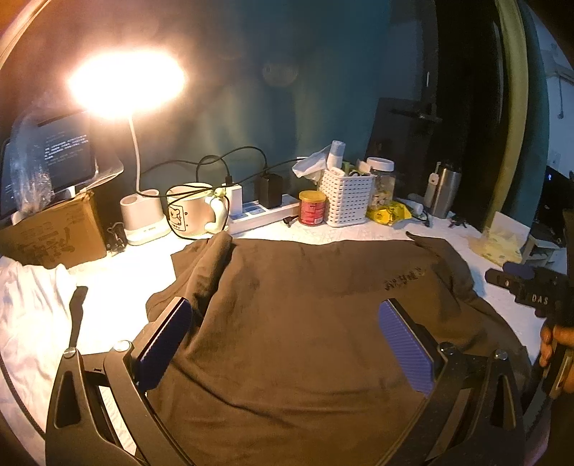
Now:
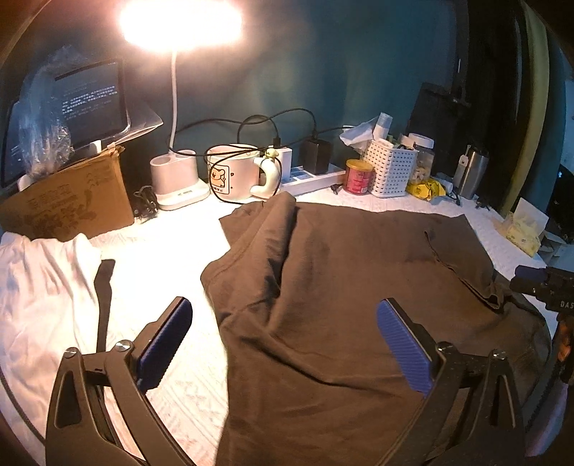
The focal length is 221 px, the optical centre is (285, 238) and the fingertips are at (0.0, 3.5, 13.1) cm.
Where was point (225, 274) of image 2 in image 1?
[163, 304]
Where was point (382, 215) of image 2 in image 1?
[323, 248]
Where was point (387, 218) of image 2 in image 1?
[328, 250]
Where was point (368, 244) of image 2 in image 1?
[301, 278]
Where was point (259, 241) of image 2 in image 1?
[193, 276]
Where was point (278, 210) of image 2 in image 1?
[214, 249]
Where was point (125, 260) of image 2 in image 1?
[96, 287]
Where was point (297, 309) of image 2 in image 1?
[214, 338]
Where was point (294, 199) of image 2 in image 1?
[230, 237]
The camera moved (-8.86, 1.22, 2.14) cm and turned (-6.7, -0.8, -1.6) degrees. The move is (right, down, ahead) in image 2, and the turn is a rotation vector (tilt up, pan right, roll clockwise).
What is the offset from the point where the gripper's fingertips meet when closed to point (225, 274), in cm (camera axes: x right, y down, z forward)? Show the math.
Same point in image 1: (163, 304)
Lens distortion: too large to triangulate
Estimated depth ≈ 23.2 cm
Right of the camera ≈ -6.5 cm
Down from the camera ≈ 4.0 cm
Offset = (right, down, depth) - fingertips = (-6.5, 4.0, 23.2) - (0.0, 3.5, 13.1) = (-6.5, 0.5, 10.1) cm
If I closed now, would that point be between the fingertips? no
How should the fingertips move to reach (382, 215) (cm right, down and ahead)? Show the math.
Same point in image 1: (323, 248)
Lens distortion: too large to triangulate
Estimated depth ≈ 33.0 cm
Right of the camera ≈ 15.6 cm
Down from the camera ≈ -3.6 cm
Offset = (right, down, depth) - fingertips = (15.6, -3.6, 33.0) - (0.0, 3.5, 13.1) = (15.6, -7.1, 19.9) cm
If I closed now, would that point be between the fingertips? no
